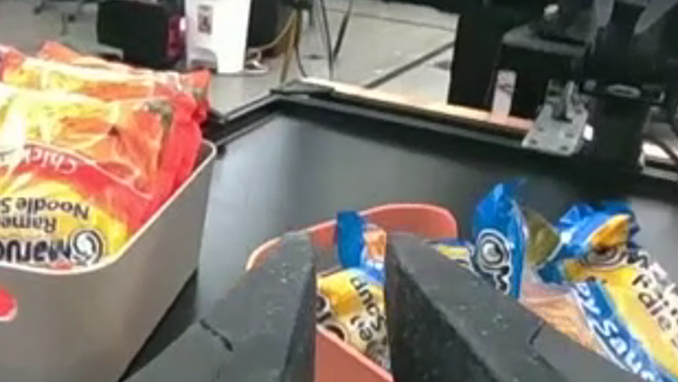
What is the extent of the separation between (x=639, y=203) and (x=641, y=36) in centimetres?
29.2

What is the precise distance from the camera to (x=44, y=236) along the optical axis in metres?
0.356

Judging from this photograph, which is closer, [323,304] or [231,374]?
[231,374]

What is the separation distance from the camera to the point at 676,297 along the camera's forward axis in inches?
11.59

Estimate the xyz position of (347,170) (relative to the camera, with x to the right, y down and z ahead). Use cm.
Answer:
(0.7, -2.1, 67.6)

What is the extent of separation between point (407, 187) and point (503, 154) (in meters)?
0.154

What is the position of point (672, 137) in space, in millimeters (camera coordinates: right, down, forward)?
(339, -56, 748)

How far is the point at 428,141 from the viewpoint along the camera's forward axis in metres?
0.774

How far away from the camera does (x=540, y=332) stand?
2.96 inches

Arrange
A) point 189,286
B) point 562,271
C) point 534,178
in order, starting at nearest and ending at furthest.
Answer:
1. point 562,271
2. point 189,286
3. point 534,178

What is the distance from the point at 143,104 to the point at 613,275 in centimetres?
25.2

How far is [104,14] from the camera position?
407.8 centimetres

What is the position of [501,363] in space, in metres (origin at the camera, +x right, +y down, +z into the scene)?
(0.015, 0.016, 0.068)

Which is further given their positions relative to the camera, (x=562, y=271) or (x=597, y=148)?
(x=597, y=148)

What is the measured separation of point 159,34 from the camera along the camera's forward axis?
404.7 centimetres

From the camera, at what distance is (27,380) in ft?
1.087

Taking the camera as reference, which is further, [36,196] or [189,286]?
[189,286]

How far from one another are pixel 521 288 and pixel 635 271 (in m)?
0.054

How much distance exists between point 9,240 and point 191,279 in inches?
5.38

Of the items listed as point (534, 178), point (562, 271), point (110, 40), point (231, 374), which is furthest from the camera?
point (110, 40)

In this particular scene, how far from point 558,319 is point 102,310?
0.199 metres

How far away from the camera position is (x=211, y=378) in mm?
63

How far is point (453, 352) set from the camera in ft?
0.251
